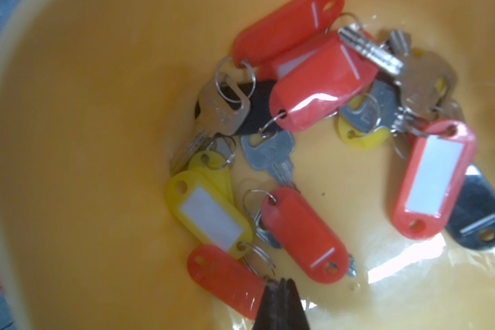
Compute the displacement from the fingertips to the red-tagged key near (443, 154) in the end-effector frame. A rough figure will do. Reply in plain English. The fingertips need to go 6 centimetres right, 5 centimetres up and 2 centimetres forward.
Determine if the end effector, advanced 3 centimetres along its pointing direction, would still be short of the red tag near (297, 227). No.
Which way, up or down in the wrist camera picture, should the jaws move so they point straight at the red tag near (297, 227)? Reply in plain English. Needs to go up.
